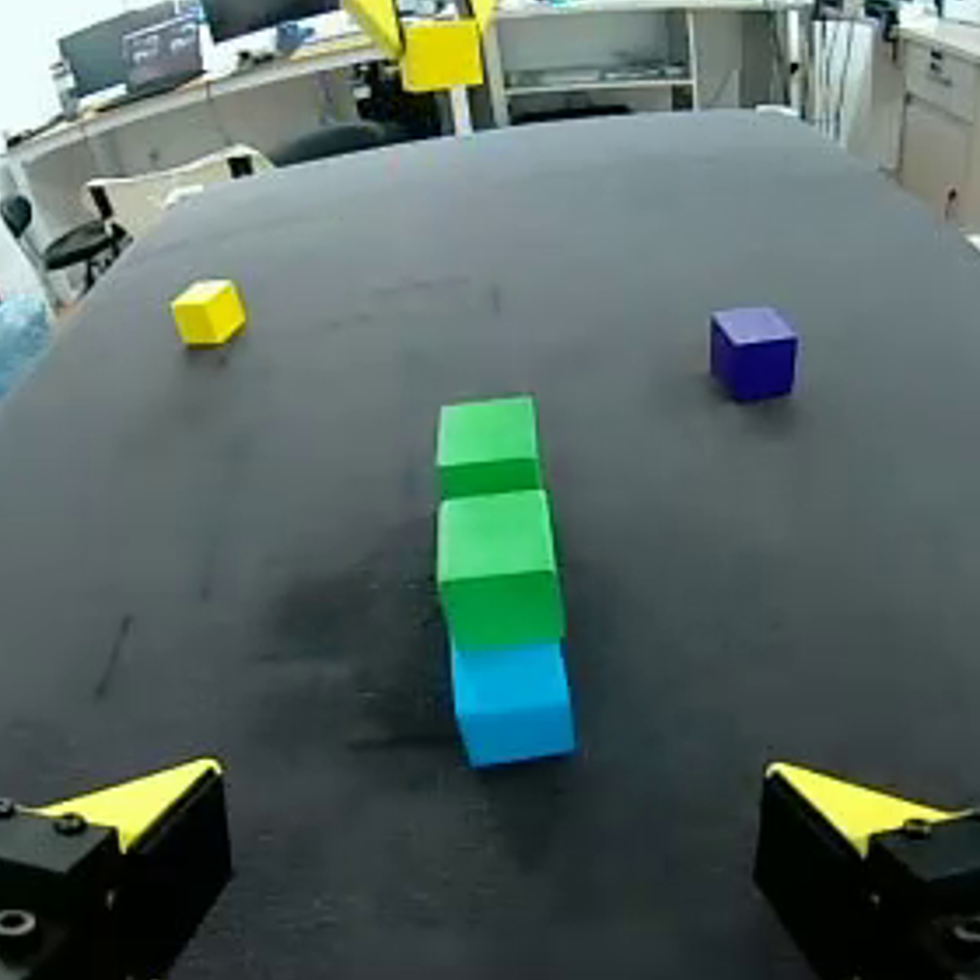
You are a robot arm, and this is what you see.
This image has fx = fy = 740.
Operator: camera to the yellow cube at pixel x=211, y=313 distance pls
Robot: 0.415 m
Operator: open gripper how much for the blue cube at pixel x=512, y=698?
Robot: 0.030 m
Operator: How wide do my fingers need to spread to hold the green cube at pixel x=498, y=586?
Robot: 0.029 m
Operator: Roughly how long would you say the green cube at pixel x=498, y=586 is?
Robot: 0.041 m
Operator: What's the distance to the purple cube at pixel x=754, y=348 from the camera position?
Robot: 0.297 m
